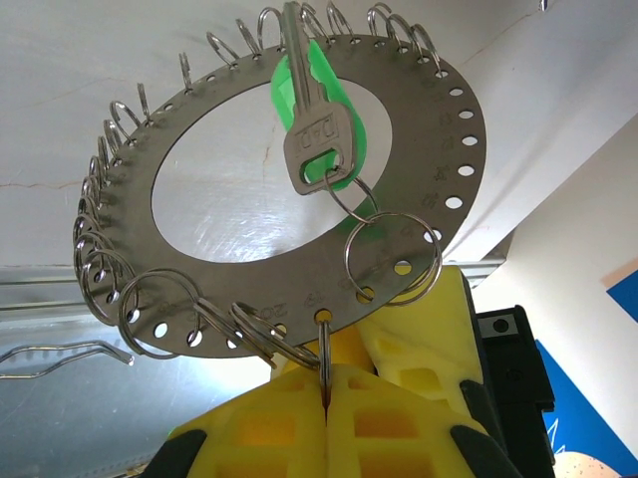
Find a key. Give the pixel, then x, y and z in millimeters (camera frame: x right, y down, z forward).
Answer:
[317,134], at (-1, -27, 101)

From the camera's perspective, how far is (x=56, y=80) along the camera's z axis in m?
0.180

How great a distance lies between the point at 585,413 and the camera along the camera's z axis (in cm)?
56.2

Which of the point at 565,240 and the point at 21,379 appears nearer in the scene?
the point at 21,379

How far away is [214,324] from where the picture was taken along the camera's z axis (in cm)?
9.4

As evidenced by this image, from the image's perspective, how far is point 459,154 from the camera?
0.104 metres

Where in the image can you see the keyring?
(424,139)

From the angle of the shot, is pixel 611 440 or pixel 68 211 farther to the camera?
pixel 611 440

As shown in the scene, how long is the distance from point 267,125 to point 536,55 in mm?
223

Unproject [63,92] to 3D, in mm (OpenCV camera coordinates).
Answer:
(-123, -70, 186)

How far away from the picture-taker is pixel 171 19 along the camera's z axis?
181 millimetres

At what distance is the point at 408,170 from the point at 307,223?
9.49 inches

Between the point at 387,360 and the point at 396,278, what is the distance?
0.068 ft

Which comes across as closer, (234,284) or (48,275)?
(234,284)

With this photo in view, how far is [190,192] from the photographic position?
265 mm

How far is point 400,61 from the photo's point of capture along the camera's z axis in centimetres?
12.8

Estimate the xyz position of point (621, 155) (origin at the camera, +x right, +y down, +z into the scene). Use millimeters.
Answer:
(412, -113, 530)

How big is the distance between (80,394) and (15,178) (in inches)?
11.43

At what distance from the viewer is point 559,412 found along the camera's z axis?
0.588 meters
